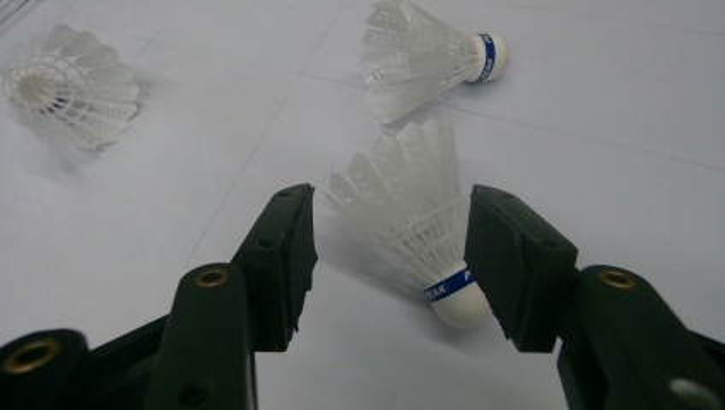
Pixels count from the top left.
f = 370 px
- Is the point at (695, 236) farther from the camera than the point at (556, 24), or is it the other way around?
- It would be the point at (556, 24).
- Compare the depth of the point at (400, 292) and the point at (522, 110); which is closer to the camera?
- The point at (400, 292) is in front.
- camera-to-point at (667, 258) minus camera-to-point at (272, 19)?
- That's about -0.10 m.
